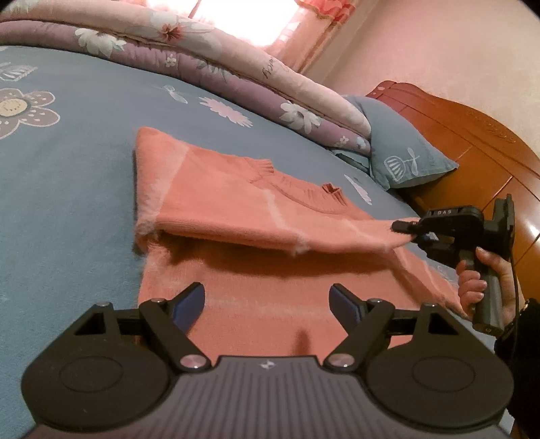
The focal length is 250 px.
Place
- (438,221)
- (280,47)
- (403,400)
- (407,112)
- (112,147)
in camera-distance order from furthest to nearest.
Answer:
(280,47), (407,112), (438,221), (112,147), (403,400)

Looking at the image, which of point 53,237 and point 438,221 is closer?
point 53,237

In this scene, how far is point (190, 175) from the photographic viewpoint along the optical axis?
21.2cm

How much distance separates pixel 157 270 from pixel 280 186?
243 mm

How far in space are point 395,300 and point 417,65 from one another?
1.744 metres

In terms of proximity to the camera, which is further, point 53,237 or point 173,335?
point 53,237

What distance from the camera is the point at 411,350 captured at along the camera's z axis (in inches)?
2.31

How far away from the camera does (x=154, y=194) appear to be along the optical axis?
0.542 feet

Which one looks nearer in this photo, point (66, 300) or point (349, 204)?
point (66, 300)

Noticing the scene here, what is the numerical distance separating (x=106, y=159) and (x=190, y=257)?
0.141 meters

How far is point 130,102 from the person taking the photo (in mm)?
333

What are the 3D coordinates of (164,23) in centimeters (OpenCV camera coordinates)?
(-29.9, -59.2, 50.3)

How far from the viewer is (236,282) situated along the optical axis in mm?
179

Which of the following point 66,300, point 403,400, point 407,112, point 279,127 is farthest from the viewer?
point 407,112

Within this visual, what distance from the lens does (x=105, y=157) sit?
0.205 metres

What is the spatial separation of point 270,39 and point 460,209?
222.6 centimetres

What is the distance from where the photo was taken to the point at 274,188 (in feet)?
1.114

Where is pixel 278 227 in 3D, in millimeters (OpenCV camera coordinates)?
(9, 0, 198)

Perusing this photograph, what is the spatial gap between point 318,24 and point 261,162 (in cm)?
221.1

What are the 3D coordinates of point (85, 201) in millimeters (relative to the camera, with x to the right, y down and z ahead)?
(-140, -20, 156)

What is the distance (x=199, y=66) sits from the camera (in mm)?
623

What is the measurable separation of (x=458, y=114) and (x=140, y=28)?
1.420 metres

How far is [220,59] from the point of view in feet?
2.074
